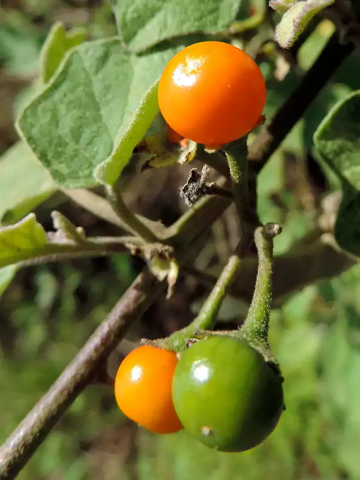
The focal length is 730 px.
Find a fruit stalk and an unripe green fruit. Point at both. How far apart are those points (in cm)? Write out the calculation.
Fruit stalk: at (261, 289), depth ~ 6.2 cm
Unripe green fruit: at (227, 394), depth ~ 5.5 cm
Offset in the image plane ~ 0.8 cm
Depth offset = 6.2 - 5.5 = 0.7 cm
Distance = sqrt(offset in the image plane**2 + depth offset**2) = sqrt(0.8**2 + 0.7**2) = 1.1 cm
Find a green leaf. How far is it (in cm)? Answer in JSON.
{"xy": [93, 111], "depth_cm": 7.7}
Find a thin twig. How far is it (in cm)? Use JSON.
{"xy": [298, 101], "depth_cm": 7.9}
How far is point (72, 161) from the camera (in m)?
0.077
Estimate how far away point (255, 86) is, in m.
0.057
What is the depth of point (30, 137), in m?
0.076
